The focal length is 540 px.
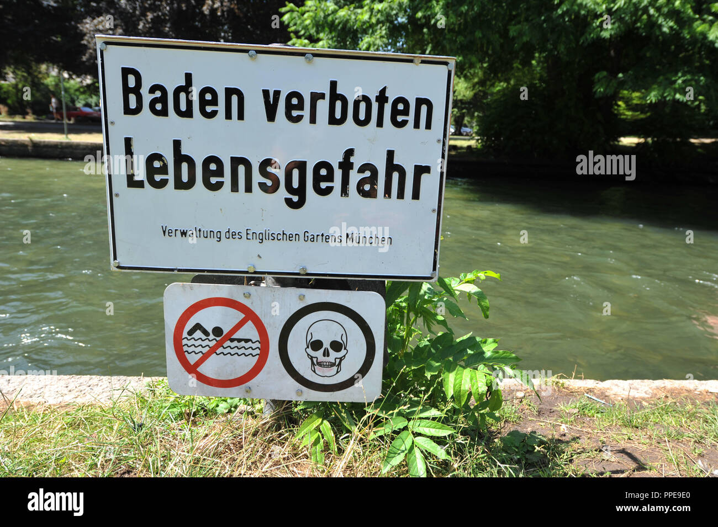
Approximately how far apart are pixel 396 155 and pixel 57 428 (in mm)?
1953

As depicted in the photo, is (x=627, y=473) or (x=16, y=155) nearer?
(x=627, y=473)

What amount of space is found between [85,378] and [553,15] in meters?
13.9

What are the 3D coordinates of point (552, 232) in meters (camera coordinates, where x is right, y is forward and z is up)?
(3.76, 10.54, 0.61)

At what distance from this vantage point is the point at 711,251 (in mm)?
9539

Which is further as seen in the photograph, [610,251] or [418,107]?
[610,251]

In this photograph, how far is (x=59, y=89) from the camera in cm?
4634

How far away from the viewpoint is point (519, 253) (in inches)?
345

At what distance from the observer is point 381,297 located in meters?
1.99

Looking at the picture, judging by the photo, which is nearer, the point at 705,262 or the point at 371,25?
the point at 705,262

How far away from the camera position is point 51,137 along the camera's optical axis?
68.3 feet

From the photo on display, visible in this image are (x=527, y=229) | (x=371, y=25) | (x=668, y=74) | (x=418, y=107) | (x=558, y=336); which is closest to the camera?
(x=418, y=107)

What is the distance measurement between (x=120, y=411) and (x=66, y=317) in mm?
3648

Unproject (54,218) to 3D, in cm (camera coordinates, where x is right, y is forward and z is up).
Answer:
(-548, 977, 81)

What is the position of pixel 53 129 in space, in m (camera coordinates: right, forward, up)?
(-15.01, 26.67, 6.60)

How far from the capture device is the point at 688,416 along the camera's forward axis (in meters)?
3.10

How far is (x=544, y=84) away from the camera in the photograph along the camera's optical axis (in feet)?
68.4

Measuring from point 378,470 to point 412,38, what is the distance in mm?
16056

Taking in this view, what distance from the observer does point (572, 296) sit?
6820 mm

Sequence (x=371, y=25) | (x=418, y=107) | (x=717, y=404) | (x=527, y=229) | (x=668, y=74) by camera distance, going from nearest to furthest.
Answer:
1. (x=418, y=107)
2. (x=717, y=404)
3. (x=527, y=229)
4. (x=668, y=74)
5. (x=371, y=25)

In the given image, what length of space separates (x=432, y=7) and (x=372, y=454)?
570 inches

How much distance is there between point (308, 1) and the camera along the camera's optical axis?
16.8m

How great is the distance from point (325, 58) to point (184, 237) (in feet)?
2.58
